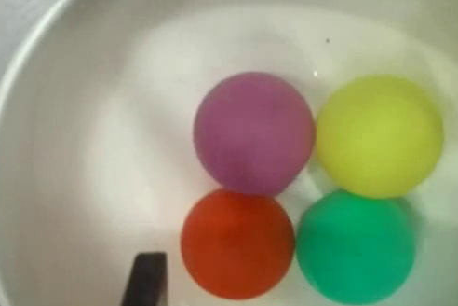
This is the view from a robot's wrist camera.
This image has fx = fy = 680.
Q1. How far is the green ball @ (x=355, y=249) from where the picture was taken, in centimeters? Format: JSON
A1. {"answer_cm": 22.3}

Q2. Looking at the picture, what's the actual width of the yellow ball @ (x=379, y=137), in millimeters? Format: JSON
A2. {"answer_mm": 40}

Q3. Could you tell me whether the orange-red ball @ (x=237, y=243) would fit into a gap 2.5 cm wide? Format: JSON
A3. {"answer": false}

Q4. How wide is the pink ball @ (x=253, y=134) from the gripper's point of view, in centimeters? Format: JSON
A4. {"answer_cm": 3.9}

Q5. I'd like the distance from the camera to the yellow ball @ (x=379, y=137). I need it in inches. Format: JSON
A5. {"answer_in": 8.2}

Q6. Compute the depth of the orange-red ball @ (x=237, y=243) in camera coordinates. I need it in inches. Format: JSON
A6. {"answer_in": 9.1}

